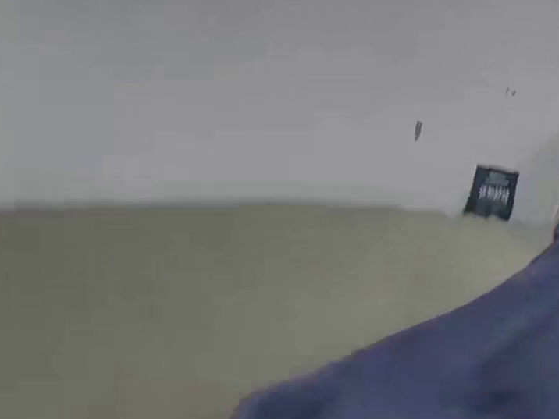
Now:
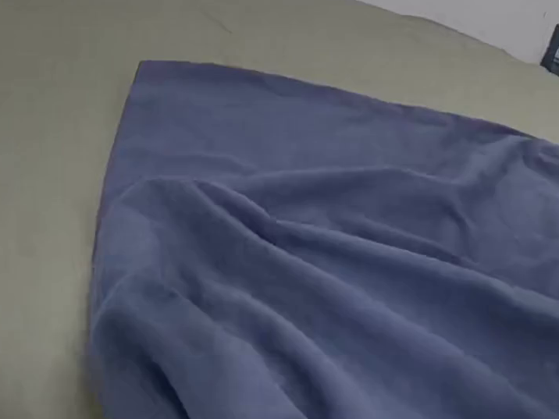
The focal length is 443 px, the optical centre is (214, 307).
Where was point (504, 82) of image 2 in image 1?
[429, 280]
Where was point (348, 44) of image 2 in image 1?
[279, 302]
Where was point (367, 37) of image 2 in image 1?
[296, 279]
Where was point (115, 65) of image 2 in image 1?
[80, 410]
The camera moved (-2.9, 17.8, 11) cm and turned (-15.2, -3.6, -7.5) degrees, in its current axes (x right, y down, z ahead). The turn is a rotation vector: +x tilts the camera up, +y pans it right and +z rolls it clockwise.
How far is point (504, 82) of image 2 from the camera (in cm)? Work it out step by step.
Match in image 1: (429, 280)
Lens distortion: too large to triangulate
Depth ≈ 53.9 cm
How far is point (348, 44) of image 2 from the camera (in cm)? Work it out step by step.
Match in image 1: (279, 302)
Lens distortion: too large to triangulate
Depth ≈ 47.7 cm
